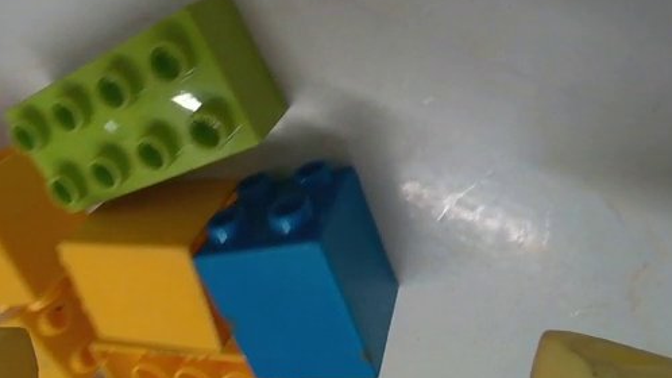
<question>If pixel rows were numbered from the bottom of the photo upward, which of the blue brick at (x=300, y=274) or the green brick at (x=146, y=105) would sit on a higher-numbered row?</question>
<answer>the green brick</answer>
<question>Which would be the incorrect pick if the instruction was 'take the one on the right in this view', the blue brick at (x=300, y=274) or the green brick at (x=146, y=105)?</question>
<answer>the green brick</answer>
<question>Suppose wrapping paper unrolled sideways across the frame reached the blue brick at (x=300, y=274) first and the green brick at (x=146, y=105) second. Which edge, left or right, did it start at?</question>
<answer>right</answer>
